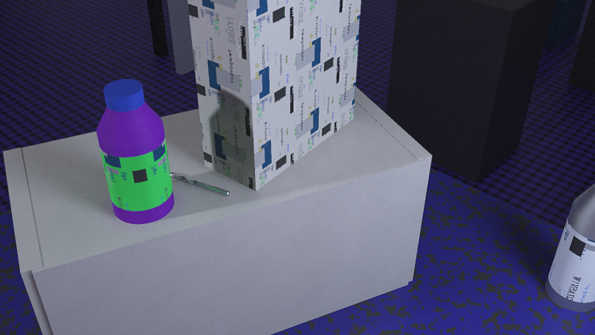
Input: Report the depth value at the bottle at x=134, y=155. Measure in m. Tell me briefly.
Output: The camera is separated from the bottle at x=134, y=155 by 0.502 m.
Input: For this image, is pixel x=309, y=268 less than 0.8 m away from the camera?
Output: yes
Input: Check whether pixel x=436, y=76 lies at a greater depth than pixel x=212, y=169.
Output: yes
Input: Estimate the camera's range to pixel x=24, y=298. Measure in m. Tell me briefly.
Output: In this image, the depth of pixel x=24, y=298 is roughly 0.709 m.
